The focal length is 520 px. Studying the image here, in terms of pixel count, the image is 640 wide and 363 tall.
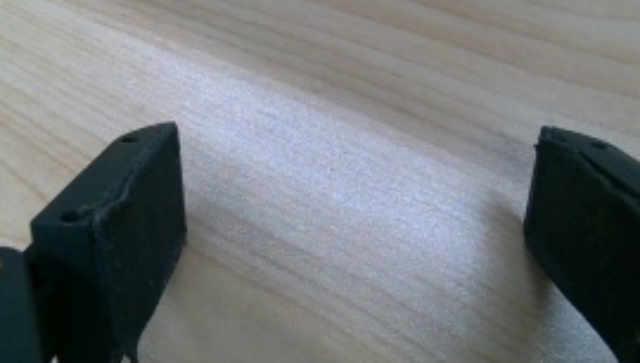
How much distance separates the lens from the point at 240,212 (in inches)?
4.24

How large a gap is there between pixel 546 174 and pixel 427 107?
3.8 centimetres

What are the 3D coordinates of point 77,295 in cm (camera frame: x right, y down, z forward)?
(-3.0, 1.4, 6.4)

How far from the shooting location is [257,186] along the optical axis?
11.0cm

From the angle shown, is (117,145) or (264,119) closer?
(117,145)

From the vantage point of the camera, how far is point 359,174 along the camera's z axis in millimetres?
112

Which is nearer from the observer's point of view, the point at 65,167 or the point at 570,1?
the point at 65,167

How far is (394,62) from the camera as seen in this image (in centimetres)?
12.3

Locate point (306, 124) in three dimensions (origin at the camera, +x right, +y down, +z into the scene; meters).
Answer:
(-0.003, -0.013, 0.116)

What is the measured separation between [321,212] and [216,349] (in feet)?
0.11

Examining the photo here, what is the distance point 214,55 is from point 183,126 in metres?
0.02

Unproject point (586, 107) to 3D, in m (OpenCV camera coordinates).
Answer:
(0.062, -0.017, 0.119)

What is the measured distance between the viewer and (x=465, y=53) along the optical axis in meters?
0.12

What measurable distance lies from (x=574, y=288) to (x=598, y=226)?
12 mm

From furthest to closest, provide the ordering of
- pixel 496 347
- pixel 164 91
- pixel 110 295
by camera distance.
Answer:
pixel 164 91 > pixel 496 347 > pixel 110 295

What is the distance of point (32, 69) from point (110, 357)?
8.4cm

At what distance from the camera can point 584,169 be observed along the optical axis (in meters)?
0.08

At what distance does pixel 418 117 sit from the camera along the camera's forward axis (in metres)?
0.12

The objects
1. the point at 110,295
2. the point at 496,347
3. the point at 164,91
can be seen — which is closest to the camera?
the point at 110,295

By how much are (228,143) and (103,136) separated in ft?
0.09

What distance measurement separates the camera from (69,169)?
0.11 m

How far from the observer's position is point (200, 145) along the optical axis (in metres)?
0.11

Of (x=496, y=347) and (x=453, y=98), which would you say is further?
(x=453, y=98)
